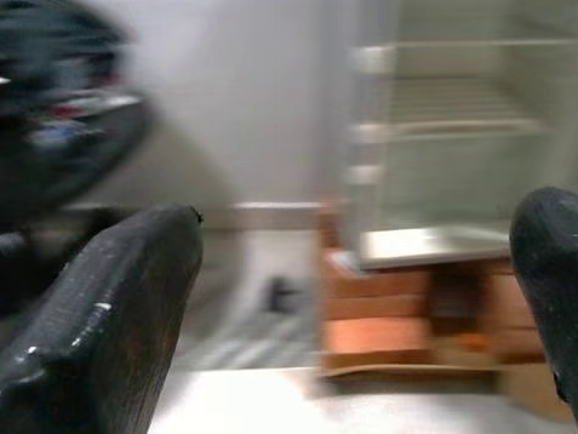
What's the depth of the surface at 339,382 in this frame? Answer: 100.3 cm.
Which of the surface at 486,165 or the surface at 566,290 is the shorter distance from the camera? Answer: The surface at 566,290.
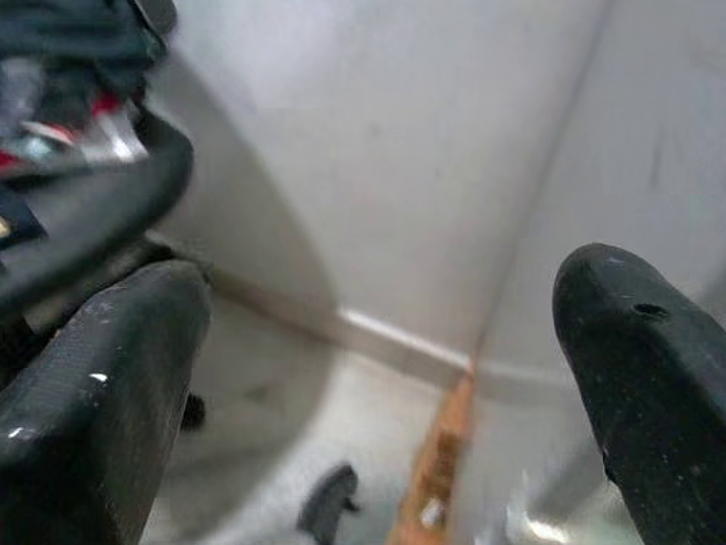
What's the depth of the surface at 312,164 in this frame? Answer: 77.8 cm.
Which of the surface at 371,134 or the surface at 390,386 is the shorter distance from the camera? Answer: The surface at 371,134.
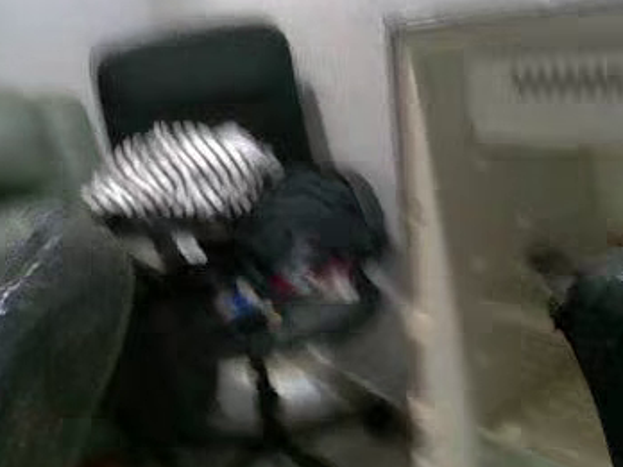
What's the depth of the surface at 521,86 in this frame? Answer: 72.0 cm.
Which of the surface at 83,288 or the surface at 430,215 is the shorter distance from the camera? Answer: The surface at 83,288.
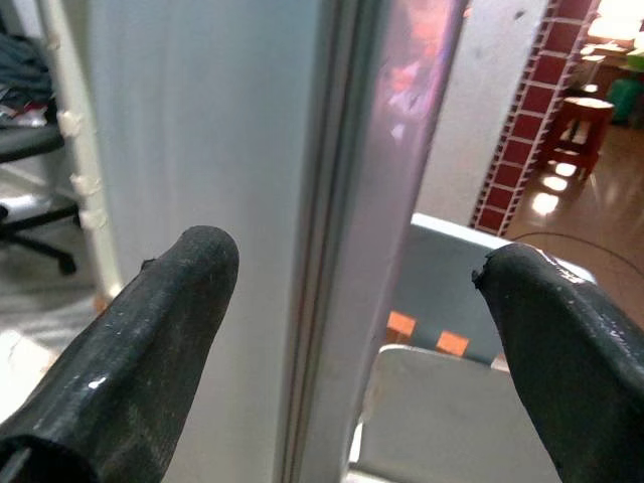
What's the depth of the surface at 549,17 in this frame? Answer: 63.3 cm.
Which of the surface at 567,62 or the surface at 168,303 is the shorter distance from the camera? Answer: The surface at 168,303.
